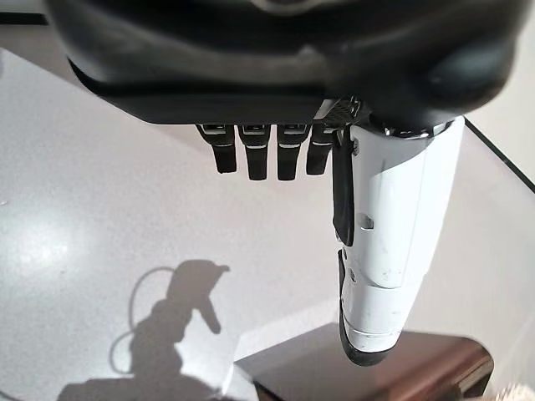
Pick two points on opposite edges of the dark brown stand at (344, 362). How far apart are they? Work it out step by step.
Real span ≈ 44.2 cm
Edge pixels: (236, 362), (492, 362)
Span in the image = 492 − 236 = 256 px
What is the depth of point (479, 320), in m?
0.872
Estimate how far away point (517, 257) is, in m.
1.105
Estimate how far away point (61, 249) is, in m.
0.547
